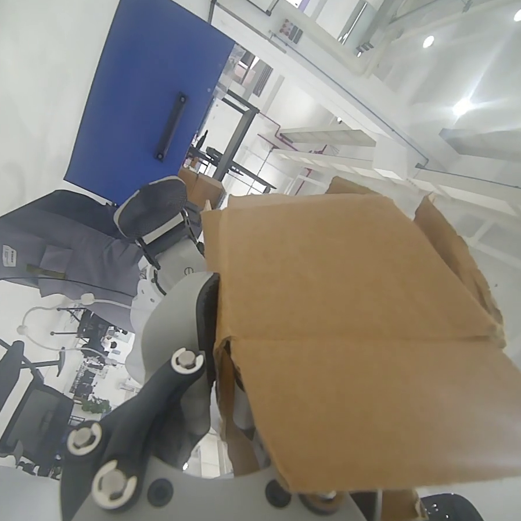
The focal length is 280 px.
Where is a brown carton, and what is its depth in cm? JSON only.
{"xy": [376, 374], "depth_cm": 7.9}
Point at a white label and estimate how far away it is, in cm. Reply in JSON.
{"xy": [7, 252], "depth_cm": 69.9}
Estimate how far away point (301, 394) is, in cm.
7.6
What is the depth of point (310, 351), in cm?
8.5
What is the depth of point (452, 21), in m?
3.745
